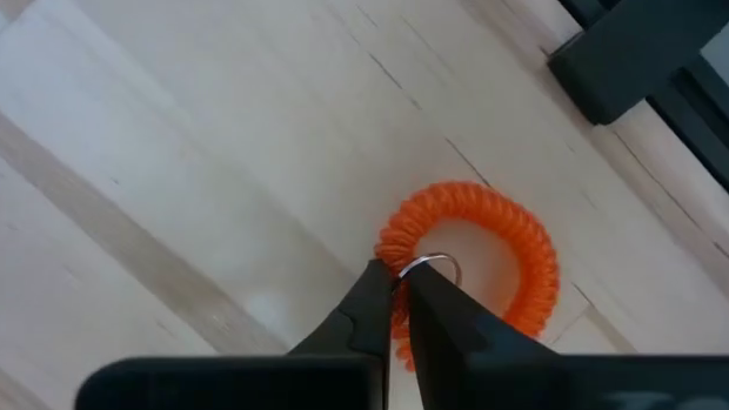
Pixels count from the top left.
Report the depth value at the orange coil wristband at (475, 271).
0.10 meters
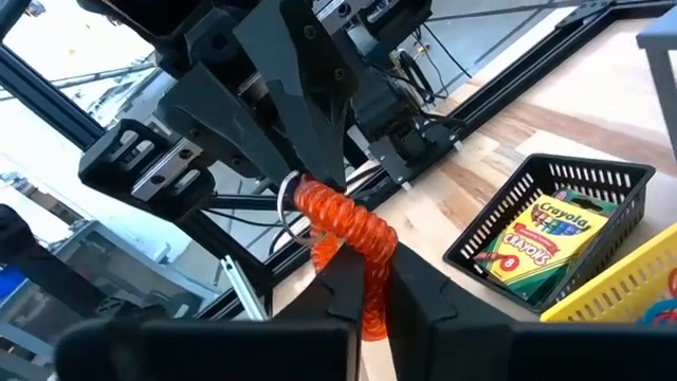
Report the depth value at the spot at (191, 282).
1.64 meters
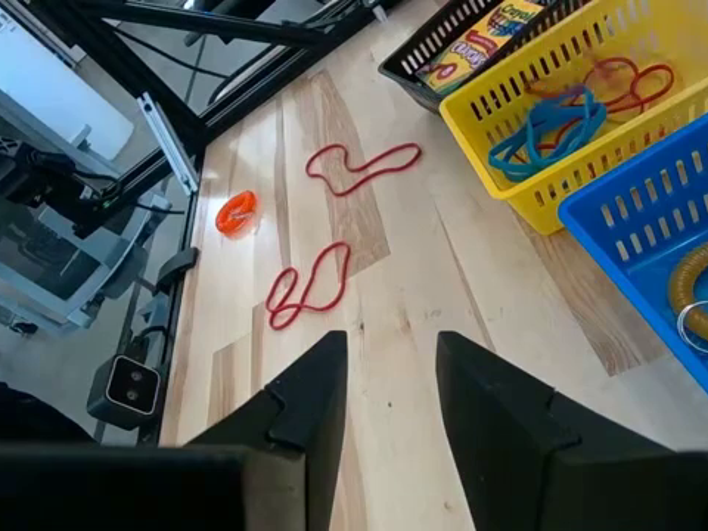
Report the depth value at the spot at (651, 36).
0.30 meters
